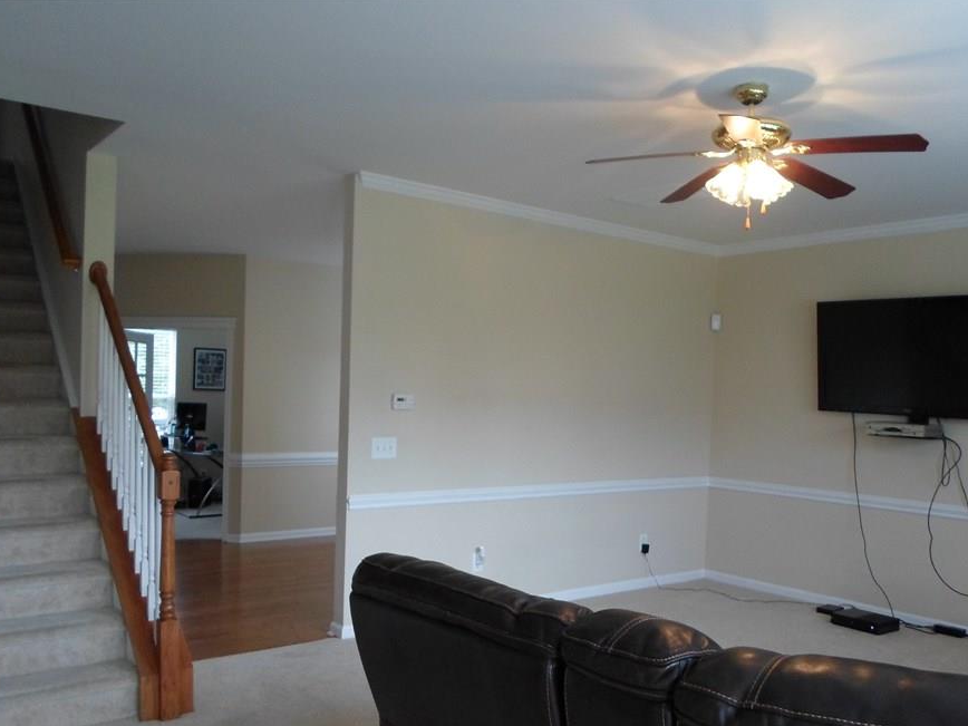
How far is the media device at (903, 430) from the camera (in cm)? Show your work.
Opposite edges: (865, 429), (942, 430)
True span: about 50.7 cm
Span in pixels = sqrt((942 - 865)^2 + (430 - 429)^2) = 77 px
Focal length: about 820 px
Distance from the camera = focal length * true span / span in pixels = 820 * 50.7 / 77 = 539.9 cm
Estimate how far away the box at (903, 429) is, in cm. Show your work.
Opposite edges: (865, 429), (942, 431)
True span: about 50.8 cm
Span in pixels = sqrt((942 - 865)^2 + (431 - 429)^2) = 77 px
Distance from the camera = focal length * true span / span in pixels = 820 * 50.8 / 77 = 541.0 cm
